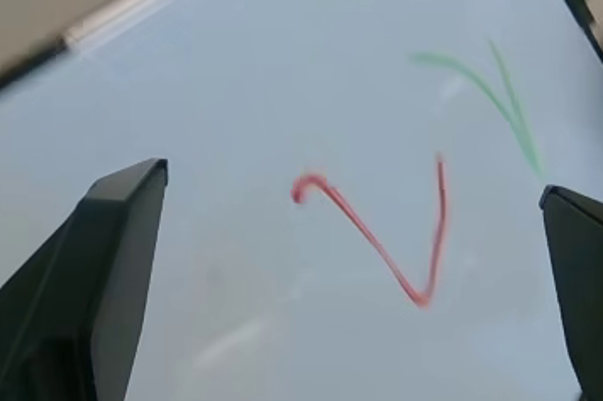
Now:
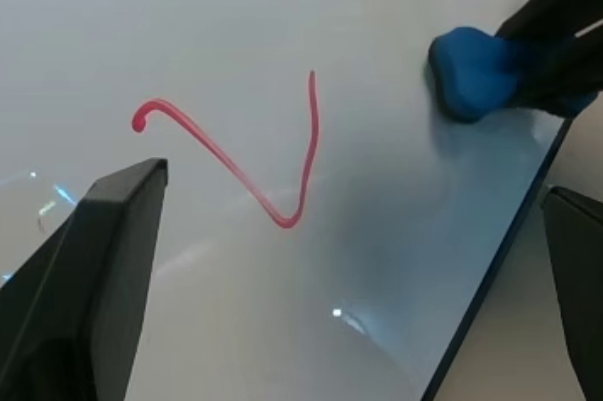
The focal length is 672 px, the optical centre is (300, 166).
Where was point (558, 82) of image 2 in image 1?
moved
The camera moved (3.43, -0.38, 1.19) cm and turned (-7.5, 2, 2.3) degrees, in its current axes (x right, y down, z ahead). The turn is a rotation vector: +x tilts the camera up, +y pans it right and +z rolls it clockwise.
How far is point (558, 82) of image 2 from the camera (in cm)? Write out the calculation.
In image 1: it moved, so can't triangulate
Depth by eye: about 25.5 cm
